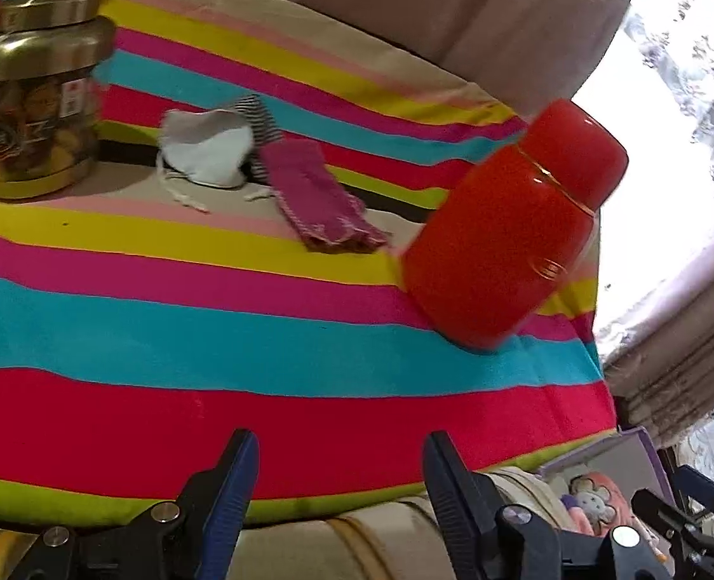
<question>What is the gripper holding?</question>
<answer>The gripper isn't holding anything; its fingers are open and empty.</answer>
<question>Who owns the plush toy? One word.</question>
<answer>Unknown</answer>
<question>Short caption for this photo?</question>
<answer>Tilted red flask on colorful striped cloth</answer>
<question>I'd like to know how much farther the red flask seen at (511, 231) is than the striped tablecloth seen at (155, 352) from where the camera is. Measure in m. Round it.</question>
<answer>0.06 m</answer>
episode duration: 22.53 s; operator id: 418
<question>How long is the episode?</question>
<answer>22.53 s</answer>
